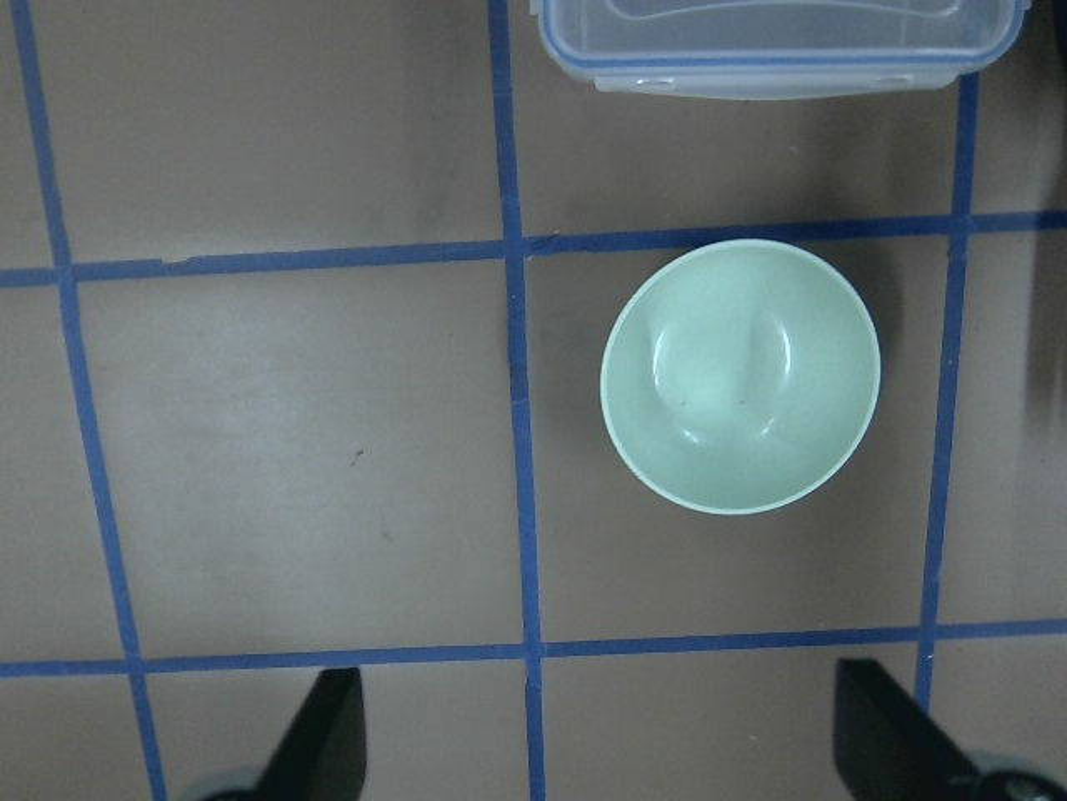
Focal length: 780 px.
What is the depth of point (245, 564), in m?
0.459
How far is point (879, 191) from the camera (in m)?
0.404
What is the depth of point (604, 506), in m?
0.448
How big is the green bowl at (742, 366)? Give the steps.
True span ≈ 13.3 cm
Opposite edges: (601, 377), (879, 377)
Apparent span = 879 − 601 = 278 px
